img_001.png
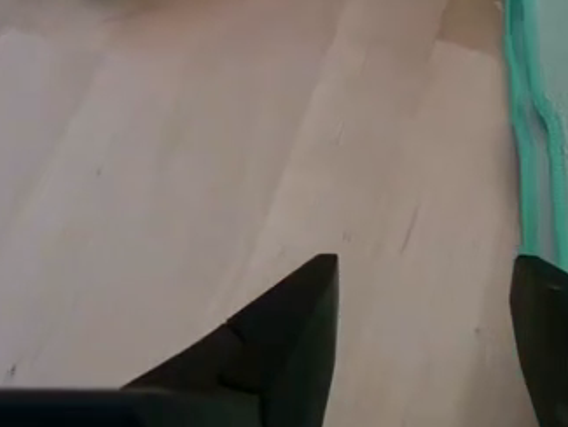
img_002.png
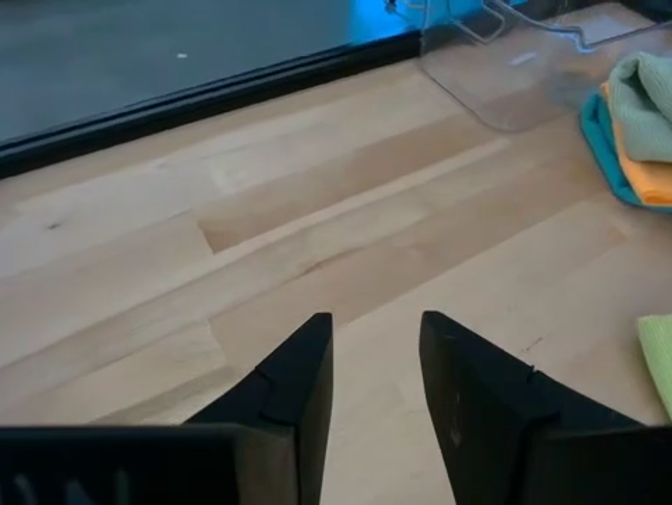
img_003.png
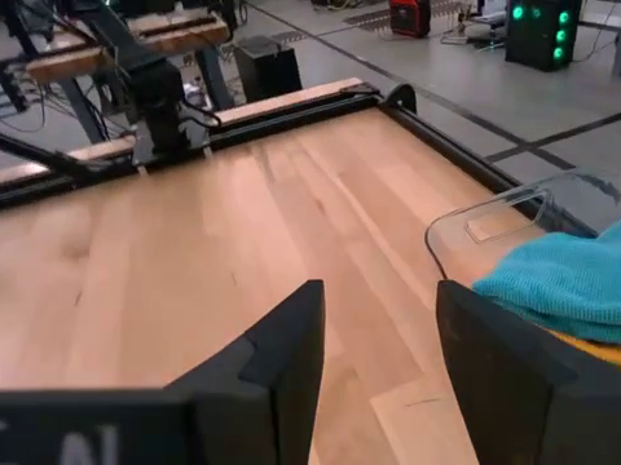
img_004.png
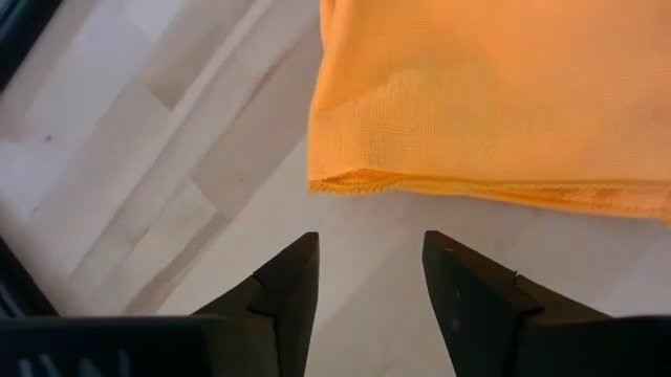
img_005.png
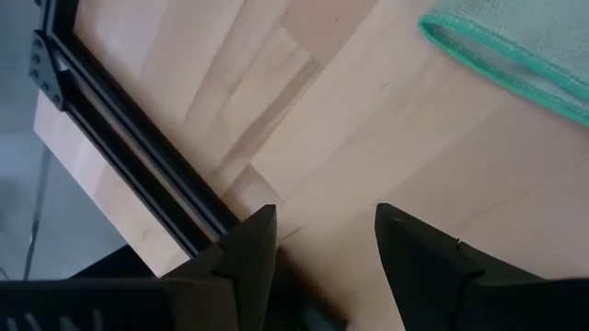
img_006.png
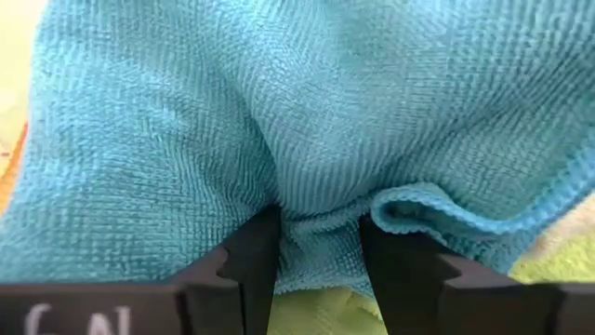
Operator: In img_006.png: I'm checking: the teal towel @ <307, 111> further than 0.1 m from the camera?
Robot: No
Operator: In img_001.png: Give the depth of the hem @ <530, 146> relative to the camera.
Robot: About 0.235 m from the camera.
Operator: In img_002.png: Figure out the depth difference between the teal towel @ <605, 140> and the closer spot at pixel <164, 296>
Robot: by 0.120 m
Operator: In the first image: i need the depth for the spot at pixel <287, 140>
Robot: About 0.245 m from the camera.
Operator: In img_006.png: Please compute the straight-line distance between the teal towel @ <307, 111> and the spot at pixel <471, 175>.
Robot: About 0.044 m apart.
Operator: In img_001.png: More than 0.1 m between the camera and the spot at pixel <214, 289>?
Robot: Yes
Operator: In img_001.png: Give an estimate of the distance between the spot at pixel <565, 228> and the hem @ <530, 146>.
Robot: That's roughly 0.040 m.
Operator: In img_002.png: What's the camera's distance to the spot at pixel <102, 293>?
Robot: The depth is 0.297 m.
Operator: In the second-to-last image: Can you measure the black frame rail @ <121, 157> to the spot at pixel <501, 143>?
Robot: Approximately 0.349 m.
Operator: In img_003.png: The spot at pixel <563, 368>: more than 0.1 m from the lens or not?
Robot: No
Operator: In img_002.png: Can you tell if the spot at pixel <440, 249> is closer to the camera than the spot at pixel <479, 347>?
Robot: No
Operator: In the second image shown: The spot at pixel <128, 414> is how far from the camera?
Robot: Somewhere near 0.252 m.
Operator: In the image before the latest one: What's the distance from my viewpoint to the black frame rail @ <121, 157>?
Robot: Roughly 0.327 m from the viewpoint.
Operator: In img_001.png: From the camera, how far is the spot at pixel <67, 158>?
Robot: Depth: 0.250 m.
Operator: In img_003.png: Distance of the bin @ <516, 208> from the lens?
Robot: I'd say 0.441 m.
